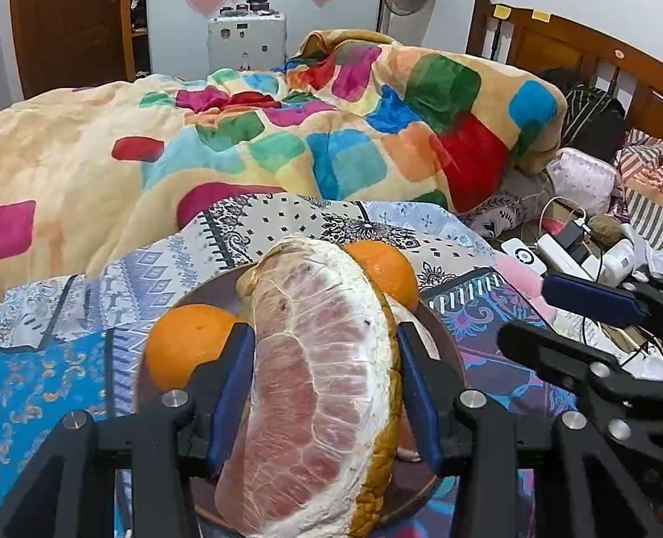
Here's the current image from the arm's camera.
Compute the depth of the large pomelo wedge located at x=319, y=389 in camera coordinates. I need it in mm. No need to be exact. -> I'd say 100mm.
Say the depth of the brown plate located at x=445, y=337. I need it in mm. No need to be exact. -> It's 216mm away.
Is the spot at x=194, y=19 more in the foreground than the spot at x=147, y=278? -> no
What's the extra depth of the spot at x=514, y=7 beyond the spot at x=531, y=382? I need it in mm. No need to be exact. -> Close to 798mm.
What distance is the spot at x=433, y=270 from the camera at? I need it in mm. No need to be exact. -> 281mm or so.
